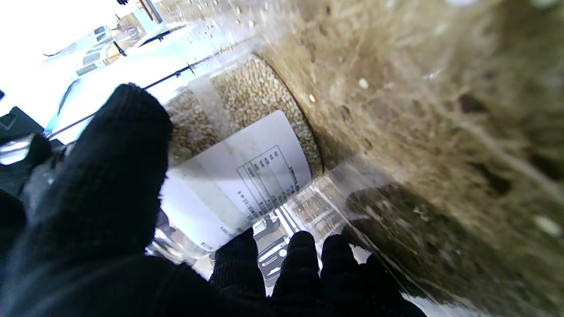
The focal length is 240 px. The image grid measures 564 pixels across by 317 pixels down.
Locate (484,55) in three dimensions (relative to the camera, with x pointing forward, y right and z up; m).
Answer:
(0.035, 0.029, 0.016)

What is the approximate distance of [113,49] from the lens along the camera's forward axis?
222.8cm

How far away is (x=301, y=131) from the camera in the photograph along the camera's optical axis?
0.344 ft

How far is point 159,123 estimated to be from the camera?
73 millimetres

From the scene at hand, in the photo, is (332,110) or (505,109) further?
(332,110)

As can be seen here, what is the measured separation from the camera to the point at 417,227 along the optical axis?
0.077 m

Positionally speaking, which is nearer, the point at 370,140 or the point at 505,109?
the point at 505,109

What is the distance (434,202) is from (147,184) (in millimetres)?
76

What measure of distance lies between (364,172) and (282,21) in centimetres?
5.9

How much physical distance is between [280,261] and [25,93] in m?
3.194

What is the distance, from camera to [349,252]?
0.141 metres

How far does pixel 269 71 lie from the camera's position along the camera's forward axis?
0.350 feet

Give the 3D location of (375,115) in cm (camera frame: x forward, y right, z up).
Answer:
(6.5, 2.4, 1.3)

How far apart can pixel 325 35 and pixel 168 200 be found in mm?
79

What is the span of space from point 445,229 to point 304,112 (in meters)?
0.067

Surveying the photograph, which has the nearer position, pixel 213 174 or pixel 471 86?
pixel 471 86

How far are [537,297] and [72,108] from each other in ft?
8.420

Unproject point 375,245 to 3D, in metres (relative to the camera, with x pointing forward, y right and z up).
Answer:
(0.119, 0.045, -0.041)

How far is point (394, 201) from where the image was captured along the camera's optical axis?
0.264ft

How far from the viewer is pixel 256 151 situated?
0.100 meters

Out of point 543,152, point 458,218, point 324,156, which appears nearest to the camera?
point 543,152

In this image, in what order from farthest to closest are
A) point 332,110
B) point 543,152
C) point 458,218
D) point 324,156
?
1. point 324,156
2. point 332,110
3. point 458,218
4. point 543,152

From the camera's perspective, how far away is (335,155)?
4.01 inches
